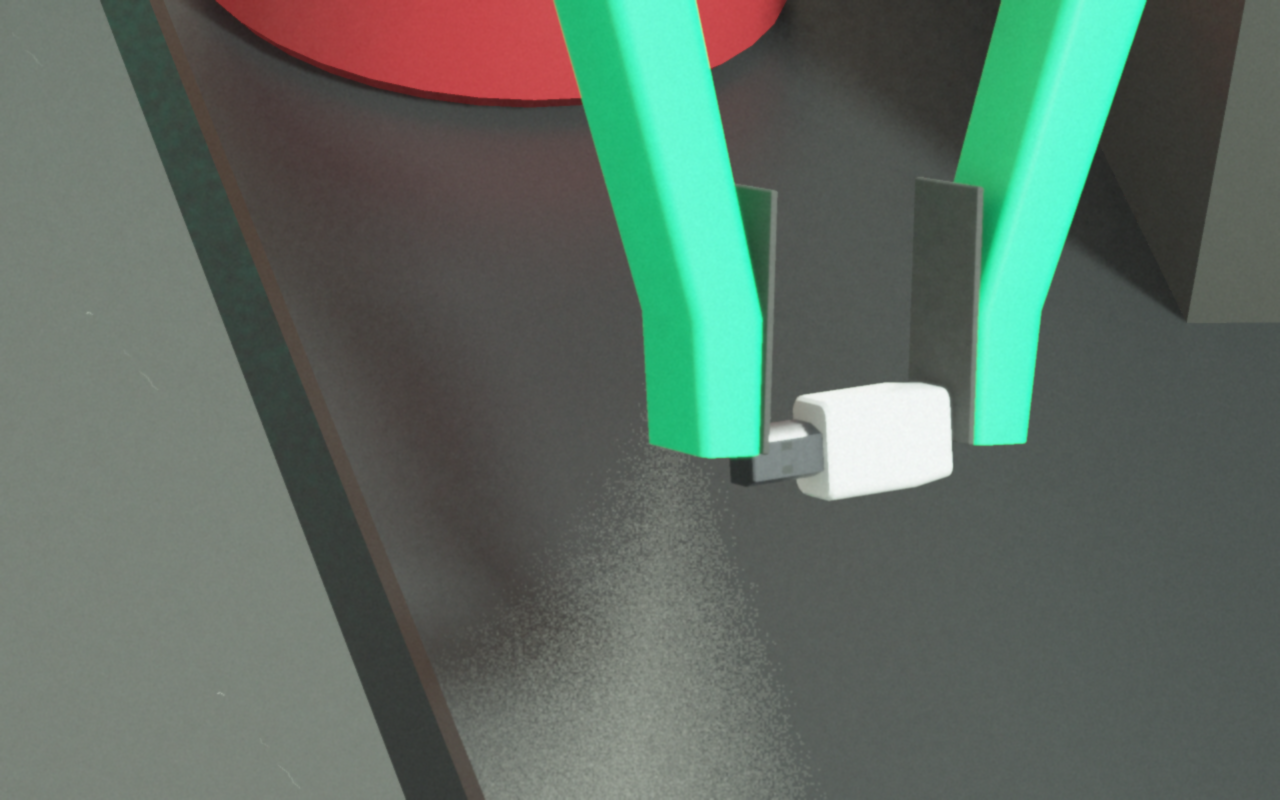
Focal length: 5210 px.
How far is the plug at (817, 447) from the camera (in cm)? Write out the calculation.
Real span ~ 3.4 cm
Endpoints: (729, 461), (949, 428)
Span in the image = sqrt((949 - 729)**2 + (461 - 428)**2) = 222 px
Distance from the camera = focal length * real span / span in the image = 5210 * 3.4 / 222 = 79.8 cm
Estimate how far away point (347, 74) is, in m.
1.013
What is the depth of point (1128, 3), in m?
0.771
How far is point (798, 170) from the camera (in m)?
1.004
